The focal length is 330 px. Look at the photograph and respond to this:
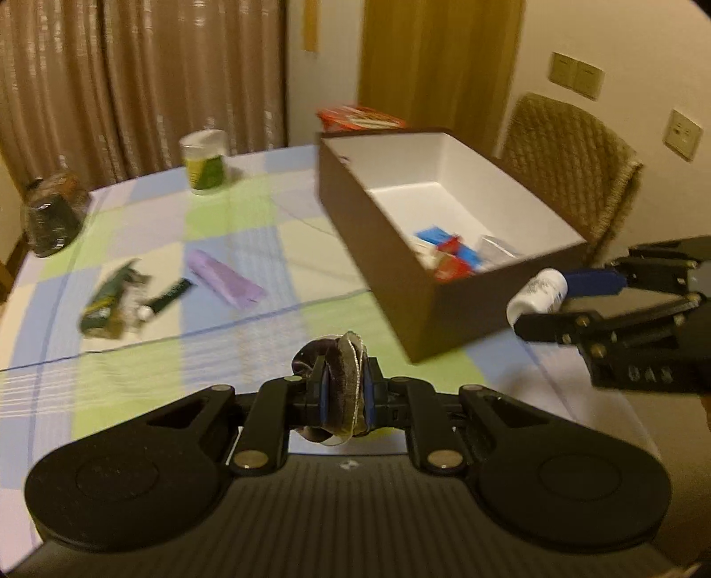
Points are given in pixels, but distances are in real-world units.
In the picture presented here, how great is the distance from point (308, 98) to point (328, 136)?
75.7 centimetres

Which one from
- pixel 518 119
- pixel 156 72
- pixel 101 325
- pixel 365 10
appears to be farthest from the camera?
pixel 156 72

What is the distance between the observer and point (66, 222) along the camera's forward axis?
42.0cm

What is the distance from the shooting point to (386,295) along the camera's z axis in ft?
1.15

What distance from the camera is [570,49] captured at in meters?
0.55

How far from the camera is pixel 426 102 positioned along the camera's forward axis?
769 mm

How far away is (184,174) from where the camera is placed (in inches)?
23.72

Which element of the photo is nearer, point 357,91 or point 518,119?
point 357,91

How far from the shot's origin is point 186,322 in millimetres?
350

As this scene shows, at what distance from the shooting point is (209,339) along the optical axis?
337 millimetres

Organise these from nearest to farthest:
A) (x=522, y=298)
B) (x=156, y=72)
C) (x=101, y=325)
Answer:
(x=522, y=298) → (x=101, y=325) → (x=156, y=72)

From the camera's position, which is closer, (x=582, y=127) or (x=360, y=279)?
(x=360, y=279)

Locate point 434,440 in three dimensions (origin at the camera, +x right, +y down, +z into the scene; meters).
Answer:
(0.019, 0.035, 0.066)

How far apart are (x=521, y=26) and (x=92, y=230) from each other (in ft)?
3.92

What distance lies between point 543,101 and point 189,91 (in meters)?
1.39

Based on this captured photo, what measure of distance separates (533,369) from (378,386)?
0.30m

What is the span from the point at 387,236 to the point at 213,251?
25.9 cm

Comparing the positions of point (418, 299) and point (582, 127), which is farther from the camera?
point (582, 127)

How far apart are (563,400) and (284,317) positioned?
0.33 metres

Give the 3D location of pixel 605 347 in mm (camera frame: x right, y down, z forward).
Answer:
(121, 30, 120)

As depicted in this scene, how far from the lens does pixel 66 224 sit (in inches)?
16.54

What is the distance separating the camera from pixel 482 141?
0.93 m

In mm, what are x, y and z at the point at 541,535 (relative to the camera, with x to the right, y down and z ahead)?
(31, 40, 34)
